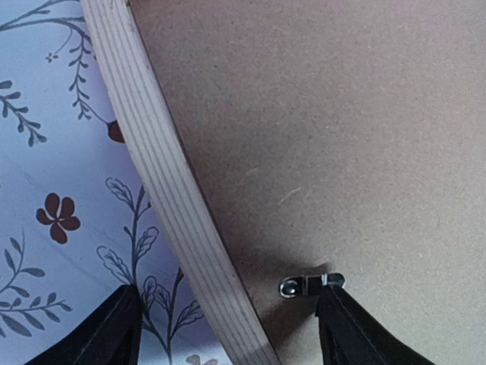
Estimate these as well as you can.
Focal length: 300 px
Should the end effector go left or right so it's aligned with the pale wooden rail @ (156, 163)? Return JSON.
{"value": "left"}
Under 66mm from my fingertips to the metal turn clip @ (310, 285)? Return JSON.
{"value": true}
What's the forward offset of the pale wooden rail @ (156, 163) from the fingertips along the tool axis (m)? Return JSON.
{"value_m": 0.017}
